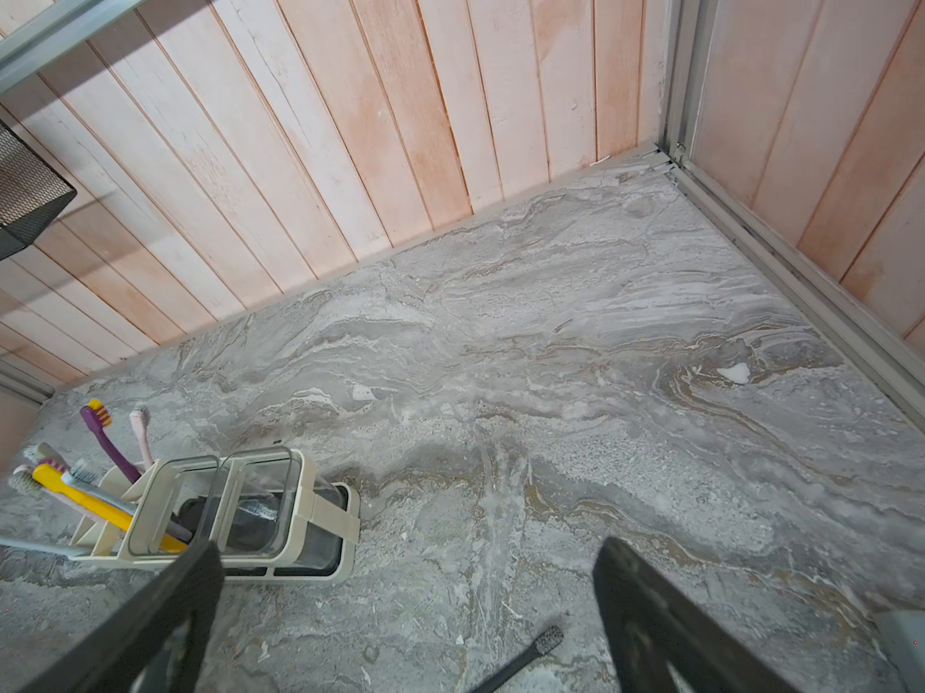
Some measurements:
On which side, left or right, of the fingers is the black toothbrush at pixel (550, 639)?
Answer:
right
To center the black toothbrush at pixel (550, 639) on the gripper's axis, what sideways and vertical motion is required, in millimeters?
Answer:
right: 99 mm, down: 213 mm
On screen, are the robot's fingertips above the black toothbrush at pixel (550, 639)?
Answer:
yes
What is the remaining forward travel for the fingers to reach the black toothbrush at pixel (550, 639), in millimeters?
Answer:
97 mm
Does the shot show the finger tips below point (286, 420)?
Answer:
yes
